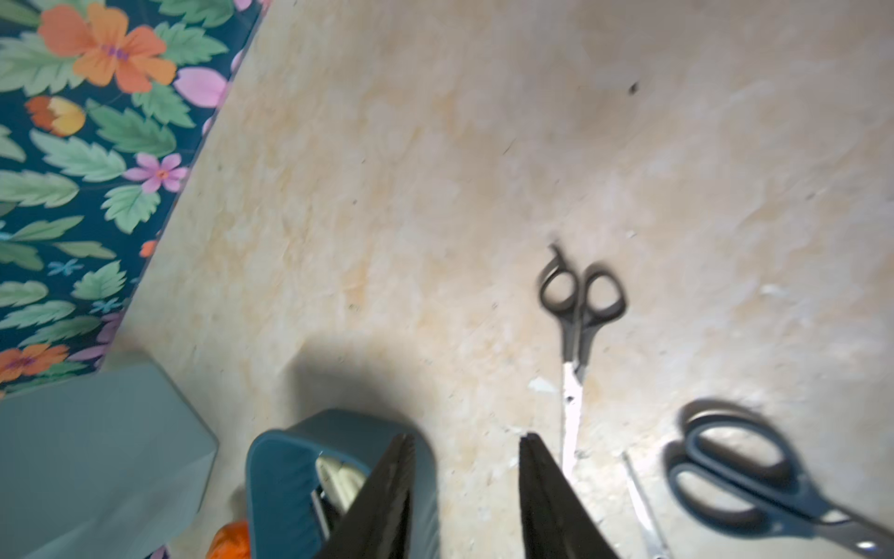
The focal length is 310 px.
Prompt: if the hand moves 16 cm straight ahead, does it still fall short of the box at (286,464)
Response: No.

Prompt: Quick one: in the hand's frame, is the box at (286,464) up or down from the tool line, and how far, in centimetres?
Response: Down by 18.4 cm.

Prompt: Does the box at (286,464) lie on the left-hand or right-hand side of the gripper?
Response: Left.

